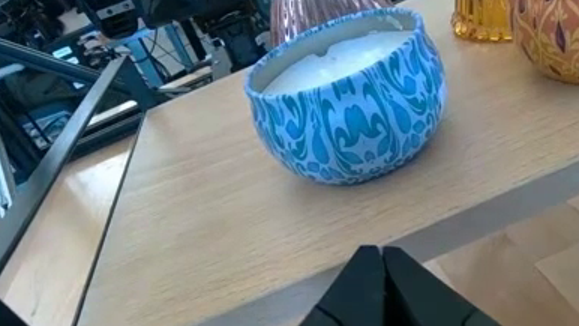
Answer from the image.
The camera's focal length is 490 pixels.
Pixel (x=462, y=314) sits 70 millimeters from the camera.
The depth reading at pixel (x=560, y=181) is 120 millimeters.
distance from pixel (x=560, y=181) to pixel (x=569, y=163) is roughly 5 millimeters
